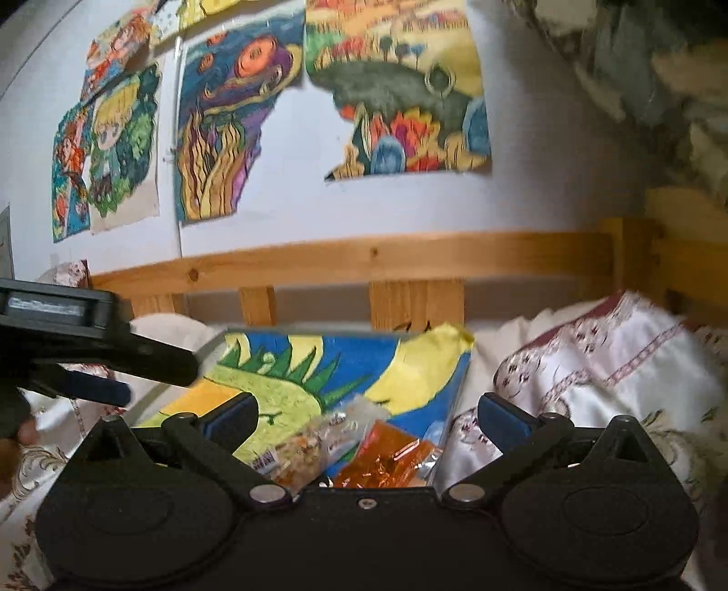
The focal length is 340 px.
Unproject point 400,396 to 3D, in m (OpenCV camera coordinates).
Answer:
(0.030, 0.077, 0.315)

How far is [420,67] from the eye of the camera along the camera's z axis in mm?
382

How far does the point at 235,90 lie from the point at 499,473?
1.983 feet

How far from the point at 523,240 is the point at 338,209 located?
0.827 ft

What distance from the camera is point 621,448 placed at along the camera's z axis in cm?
6.5

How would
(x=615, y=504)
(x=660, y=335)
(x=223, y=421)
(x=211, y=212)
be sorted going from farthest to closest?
(x=211, y=212) > (x=660, y=335) > (x=223, y=421) > (x=615, y=504)

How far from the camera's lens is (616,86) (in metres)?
0.21

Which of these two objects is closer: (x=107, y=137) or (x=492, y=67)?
(x=492, y=67)

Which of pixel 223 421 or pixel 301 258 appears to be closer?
pixel 223 421

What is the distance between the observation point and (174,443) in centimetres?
7.3

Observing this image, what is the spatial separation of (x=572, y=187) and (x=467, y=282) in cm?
21.1

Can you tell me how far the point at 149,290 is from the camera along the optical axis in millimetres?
491

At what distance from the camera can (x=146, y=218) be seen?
0.53 metres

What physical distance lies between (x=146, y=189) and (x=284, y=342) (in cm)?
42.5

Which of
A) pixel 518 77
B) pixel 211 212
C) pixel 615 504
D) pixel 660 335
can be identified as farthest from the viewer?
pixel 211 212

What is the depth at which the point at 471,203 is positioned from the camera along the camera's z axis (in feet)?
1.39

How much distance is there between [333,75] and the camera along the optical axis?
0.41 metres

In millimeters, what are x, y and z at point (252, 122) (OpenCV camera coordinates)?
(-181, -303, 451)

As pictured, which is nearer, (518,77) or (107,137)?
(518,77)

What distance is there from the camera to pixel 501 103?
1.234ft

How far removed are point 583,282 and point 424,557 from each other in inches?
16.63

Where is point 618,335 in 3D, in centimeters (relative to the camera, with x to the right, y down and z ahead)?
(19.0, 1.5, 20.8)

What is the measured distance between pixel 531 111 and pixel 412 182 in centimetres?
20.5
